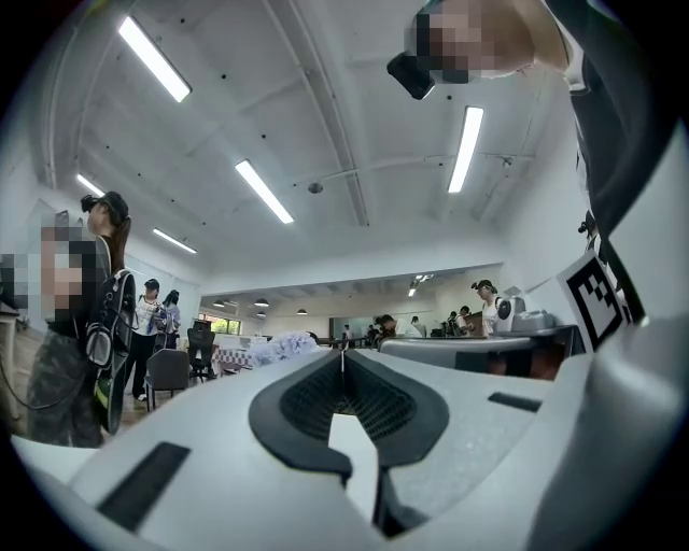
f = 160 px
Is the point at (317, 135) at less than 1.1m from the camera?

No

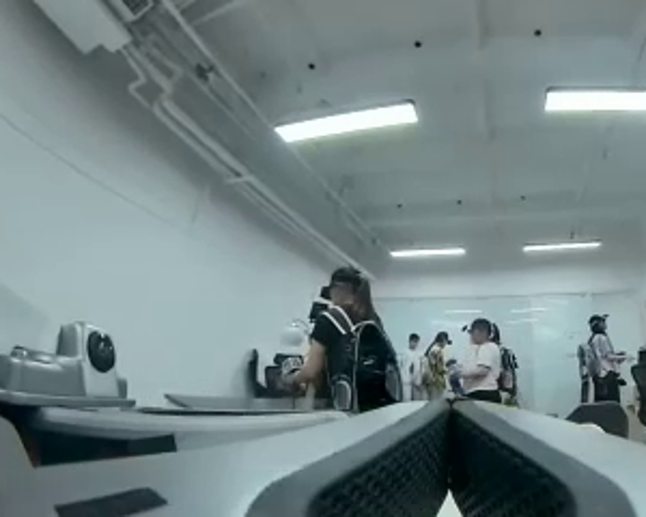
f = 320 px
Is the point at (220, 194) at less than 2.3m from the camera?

No

